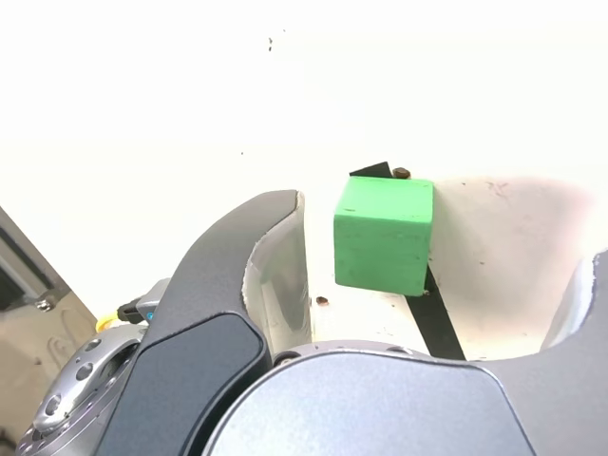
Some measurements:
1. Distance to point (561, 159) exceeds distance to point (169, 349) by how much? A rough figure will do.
87 mm
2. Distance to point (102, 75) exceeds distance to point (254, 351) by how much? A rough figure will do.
136 mm
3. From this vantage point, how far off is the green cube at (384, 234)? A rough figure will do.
156 mm
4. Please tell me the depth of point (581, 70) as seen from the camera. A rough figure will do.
138 mm
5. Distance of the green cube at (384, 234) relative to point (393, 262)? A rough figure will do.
15 mm
